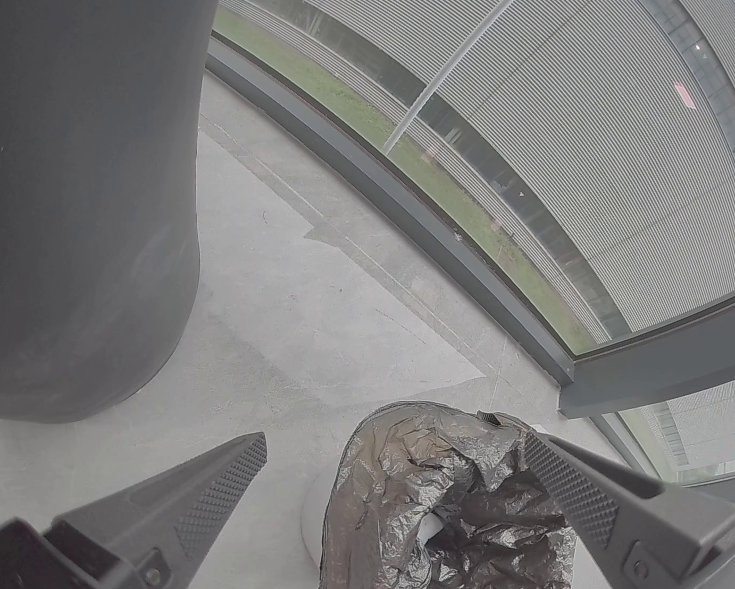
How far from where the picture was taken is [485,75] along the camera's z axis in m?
0.372

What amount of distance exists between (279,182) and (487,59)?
0.407 m

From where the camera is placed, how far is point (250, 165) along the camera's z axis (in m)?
0.427

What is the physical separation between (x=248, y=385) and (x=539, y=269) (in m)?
0.601

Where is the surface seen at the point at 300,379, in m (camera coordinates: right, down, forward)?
(-0.087, 0.109, 0.346)

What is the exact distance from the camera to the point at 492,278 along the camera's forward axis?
0.555 m

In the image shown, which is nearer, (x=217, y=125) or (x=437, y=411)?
(x=437, y=411)

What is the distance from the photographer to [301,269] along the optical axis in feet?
1.321

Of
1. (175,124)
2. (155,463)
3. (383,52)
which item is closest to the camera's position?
(175,124)

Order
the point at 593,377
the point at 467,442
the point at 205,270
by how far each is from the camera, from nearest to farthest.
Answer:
the point at 467,442, the point at 205,270, the point at 593,377

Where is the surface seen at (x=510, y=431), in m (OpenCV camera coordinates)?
(0.105, 0.102, 0.177)

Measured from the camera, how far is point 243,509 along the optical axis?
261 mm

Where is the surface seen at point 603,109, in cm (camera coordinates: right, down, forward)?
(37.9, -30.9, 30.9)

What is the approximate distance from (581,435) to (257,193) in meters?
0.993

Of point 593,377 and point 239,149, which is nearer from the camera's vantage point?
point 239,149

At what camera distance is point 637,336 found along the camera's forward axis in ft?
1.617

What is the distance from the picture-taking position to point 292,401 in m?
0.332

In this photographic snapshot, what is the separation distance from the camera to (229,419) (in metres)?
0.291

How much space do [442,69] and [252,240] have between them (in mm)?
433

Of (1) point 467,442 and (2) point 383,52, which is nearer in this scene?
(1) point 467,442

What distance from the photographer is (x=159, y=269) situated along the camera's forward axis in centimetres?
16.2

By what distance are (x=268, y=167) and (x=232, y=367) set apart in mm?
328

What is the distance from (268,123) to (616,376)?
94.3cm
